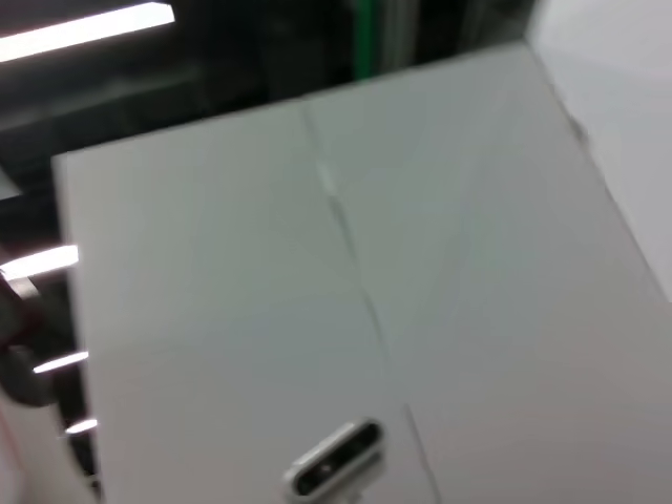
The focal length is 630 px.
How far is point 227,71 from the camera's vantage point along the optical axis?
2.887 m

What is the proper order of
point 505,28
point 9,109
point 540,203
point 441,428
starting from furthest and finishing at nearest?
point 505,28 > point 9,109 > point 540,203 > point 441,428

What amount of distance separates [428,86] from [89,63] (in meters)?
2.061

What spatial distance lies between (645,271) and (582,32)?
1.177 ft

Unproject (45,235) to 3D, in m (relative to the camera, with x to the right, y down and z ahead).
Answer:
(-1.608, -0.103, 3.469)

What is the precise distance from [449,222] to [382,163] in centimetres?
14.1

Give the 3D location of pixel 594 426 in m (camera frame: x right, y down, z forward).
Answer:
(0.319, 0.219, 0.814)

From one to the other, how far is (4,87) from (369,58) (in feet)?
5.006

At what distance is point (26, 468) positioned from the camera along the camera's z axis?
0.437 meters

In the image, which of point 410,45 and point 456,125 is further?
point 410,45

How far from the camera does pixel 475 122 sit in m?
1.018

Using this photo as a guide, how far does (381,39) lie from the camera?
9.005 ft

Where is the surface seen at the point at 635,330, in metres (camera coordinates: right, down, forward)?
(0.396, 0.102, 0.869)

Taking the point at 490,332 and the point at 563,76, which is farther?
the point at 563,76

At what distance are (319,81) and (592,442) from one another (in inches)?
100.44

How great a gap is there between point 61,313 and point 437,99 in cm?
359.3

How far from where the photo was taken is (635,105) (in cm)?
85.0

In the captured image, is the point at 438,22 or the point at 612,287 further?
the point at 438,22

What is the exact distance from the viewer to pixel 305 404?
82.6 centimetres

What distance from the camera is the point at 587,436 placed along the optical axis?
80.9cm

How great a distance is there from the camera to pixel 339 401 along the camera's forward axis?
828 millimetres

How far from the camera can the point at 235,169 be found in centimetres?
97.6

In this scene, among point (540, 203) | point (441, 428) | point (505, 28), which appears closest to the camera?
point (441, 428)
